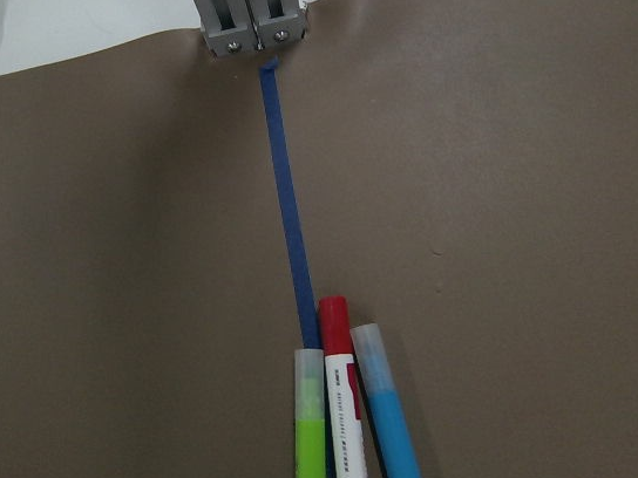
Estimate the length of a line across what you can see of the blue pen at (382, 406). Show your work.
Actual size: about 1.5 cm
Opposite edges: (371, 410), (399, 402)
Size in the image = sqrt((399 - 371)^2 + (410 - 402)^2) = 29 px
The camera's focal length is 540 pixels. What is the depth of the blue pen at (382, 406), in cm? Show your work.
Distance = focal length * actual size / size in the image = 540 * 1.5 / 29 = 27.9 cm
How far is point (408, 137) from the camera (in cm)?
33.5
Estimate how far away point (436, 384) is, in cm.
28.5
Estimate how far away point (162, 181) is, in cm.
35.1
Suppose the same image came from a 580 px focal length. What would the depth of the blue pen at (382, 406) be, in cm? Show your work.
Distance = focal length * actual size / size in the image = 580 * 1.5 / 29 = 30.0 cm
